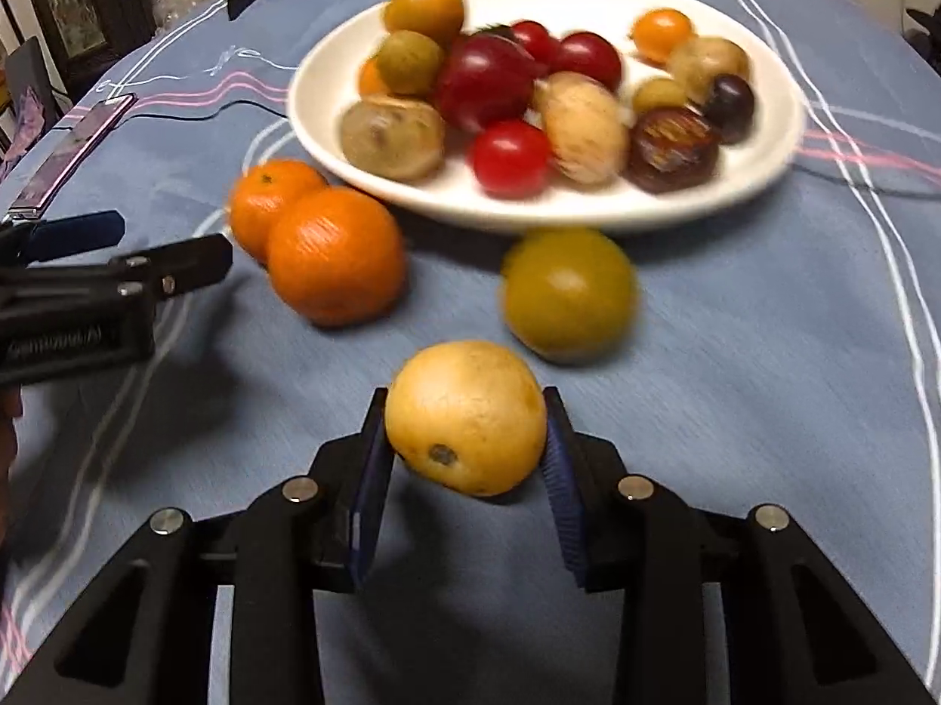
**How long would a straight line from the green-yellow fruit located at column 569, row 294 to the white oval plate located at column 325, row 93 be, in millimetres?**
171 millimetres

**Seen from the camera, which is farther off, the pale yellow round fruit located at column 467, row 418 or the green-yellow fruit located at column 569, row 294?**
The green-yellow fruit

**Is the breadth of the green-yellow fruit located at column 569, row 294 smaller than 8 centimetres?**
Yes

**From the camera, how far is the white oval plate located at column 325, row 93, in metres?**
0.216 metres

